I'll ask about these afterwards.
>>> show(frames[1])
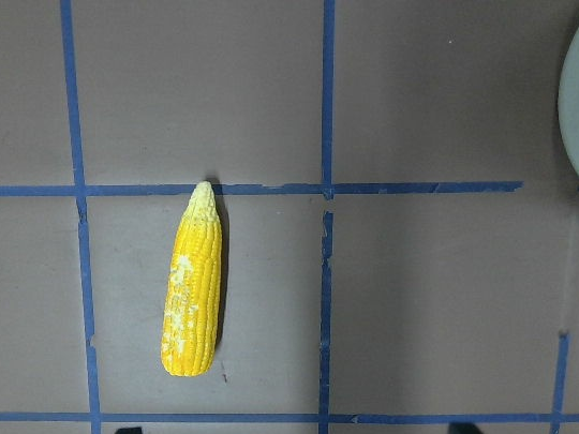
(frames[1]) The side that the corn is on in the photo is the left.
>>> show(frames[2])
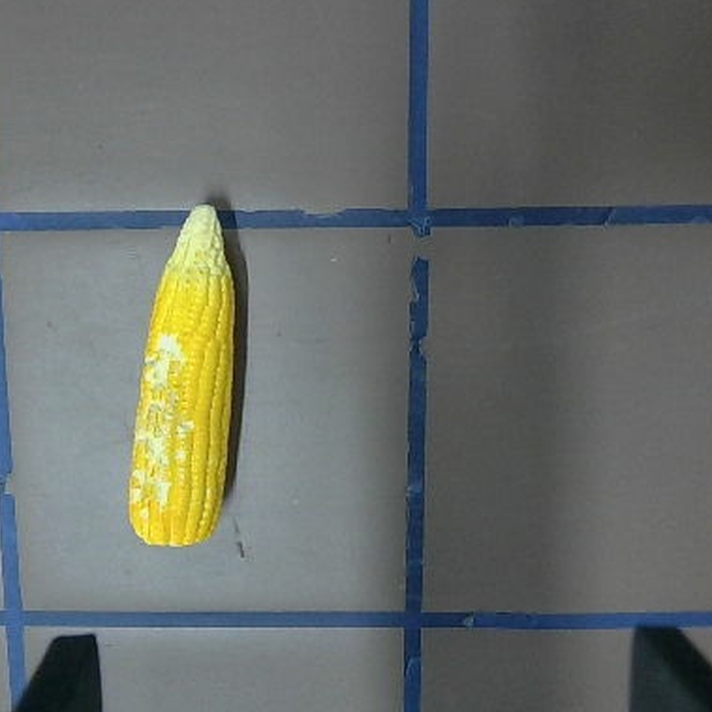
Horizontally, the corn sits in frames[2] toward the left.
